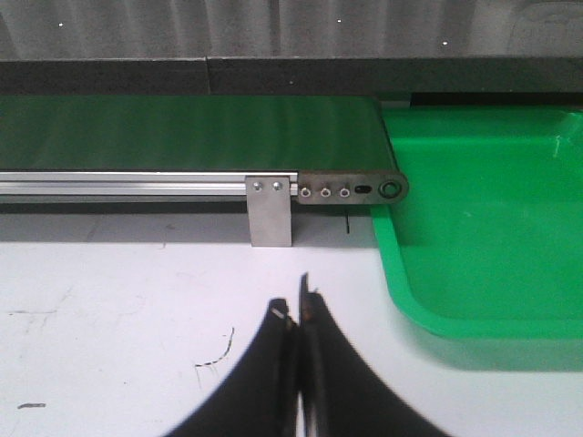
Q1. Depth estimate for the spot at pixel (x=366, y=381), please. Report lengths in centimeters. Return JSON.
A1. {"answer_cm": 7.5}

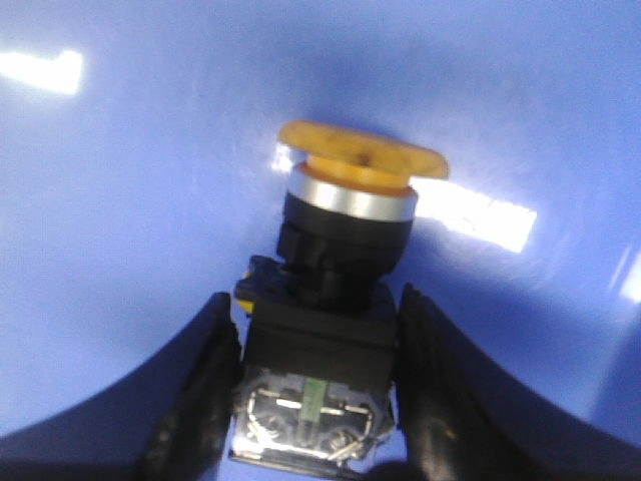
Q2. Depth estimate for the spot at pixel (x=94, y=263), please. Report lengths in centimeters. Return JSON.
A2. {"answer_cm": 15.6}

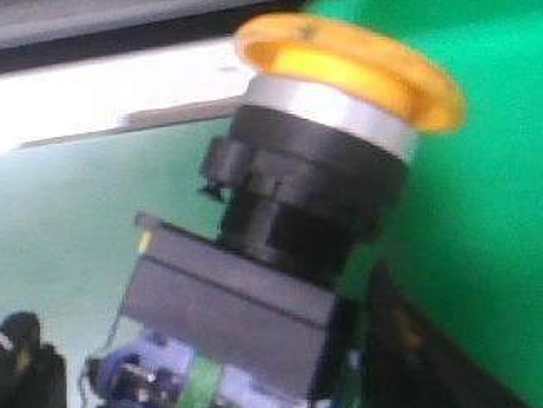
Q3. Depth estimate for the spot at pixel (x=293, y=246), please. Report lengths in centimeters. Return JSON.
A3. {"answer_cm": 11.7}

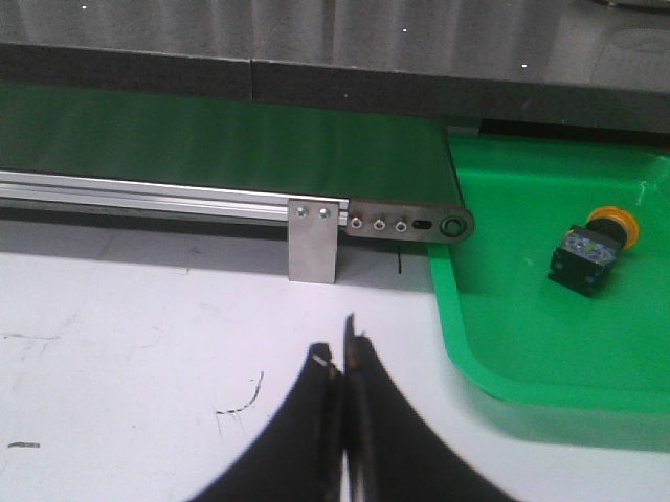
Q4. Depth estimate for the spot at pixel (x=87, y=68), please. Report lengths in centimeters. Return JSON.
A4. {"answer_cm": 49.2}

